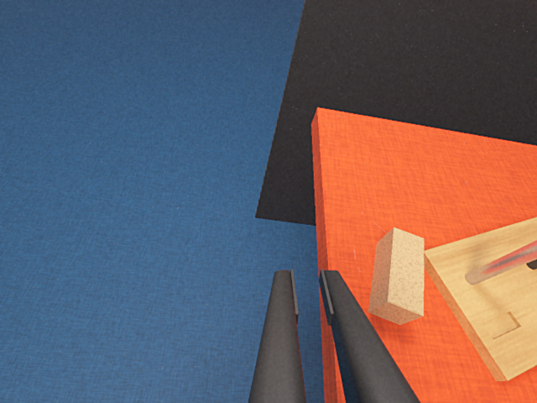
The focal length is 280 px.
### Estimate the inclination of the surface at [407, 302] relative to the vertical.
89°

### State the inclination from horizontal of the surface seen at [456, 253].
0°

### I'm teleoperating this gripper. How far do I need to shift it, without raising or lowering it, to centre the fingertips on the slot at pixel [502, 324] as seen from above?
7 inches

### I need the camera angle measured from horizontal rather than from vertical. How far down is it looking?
55°

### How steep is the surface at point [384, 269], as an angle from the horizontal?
90°

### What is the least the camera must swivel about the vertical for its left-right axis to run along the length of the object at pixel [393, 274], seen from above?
71°

